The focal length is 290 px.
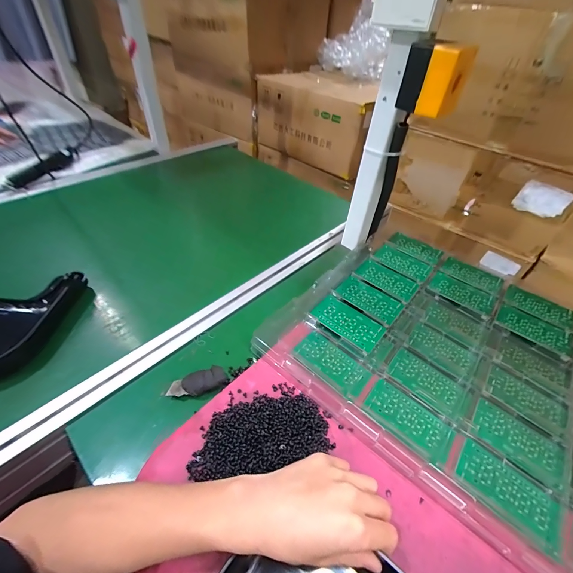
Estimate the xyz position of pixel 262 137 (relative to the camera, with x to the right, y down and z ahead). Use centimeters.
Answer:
(-10.8, -66.7, 130.8)

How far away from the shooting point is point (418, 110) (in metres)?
0.410

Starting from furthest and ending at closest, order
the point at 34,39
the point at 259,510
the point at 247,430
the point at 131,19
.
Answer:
the point at 34,39
the point at 131,19
the point at 247,430
the point at 259,510

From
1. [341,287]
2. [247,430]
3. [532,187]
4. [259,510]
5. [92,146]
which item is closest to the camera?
[259,510]

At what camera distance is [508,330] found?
0.481m

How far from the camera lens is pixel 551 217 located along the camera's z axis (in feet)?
2.638

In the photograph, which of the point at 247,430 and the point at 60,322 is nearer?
the point at 247,430

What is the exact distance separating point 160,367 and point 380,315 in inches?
13.42

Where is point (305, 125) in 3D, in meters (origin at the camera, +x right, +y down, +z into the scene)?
(0.072, -0.614, 1.121)

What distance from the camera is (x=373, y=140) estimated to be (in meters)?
0.491

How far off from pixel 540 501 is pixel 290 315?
364 mm

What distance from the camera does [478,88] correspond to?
752 mm

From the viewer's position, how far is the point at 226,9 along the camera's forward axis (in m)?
1.075

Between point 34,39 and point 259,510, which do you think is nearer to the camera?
point 259,510

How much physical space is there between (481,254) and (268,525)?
1027 mm

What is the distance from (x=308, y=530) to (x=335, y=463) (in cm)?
6.5

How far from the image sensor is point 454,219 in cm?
96.9

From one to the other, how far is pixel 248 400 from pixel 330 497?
0.545 feet

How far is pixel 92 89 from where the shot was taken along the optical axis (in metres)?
1.662

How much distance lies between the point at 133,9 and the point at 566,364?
1.116m

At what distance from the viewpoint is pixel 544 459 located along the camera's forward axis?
345mm

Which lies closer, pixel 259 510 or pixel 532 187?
pixel 259 510

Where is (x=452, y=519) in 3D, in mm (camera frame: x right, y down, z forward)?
(171, 241, 304)
